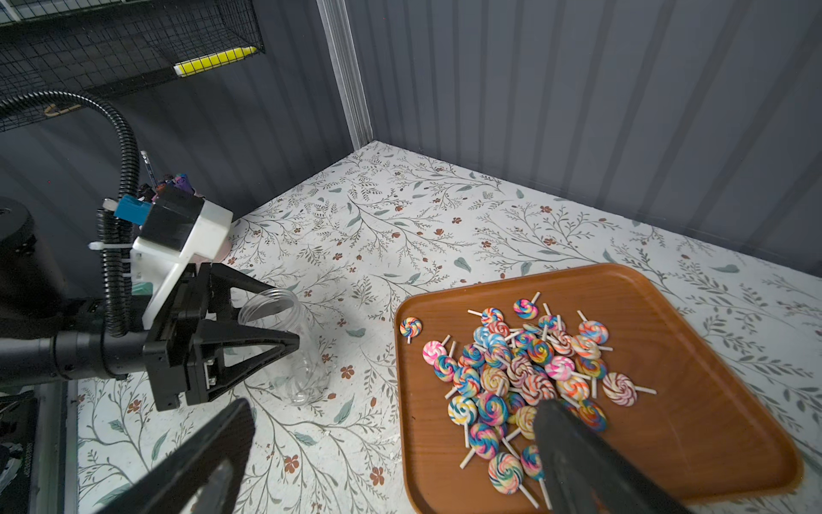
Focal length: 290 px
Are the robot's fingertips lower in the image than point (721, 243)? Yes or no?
yes
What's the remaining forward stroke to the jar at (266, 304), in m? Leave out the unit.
0.164
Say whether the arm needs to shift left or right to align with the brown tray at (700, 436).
right
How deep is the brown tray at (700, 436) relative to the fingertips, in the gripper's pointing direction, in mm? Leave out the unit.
91
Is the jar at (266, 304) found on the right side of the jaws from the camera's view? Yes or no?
no
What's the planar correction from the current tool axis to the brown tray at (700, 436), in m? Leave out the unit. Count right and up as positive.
(0.251, -0.147)
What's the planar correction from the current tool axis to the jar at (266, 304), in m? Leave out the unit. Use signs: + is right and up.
(-0.129, -0.078)
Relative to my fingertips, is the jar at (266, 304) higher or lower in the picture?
higher
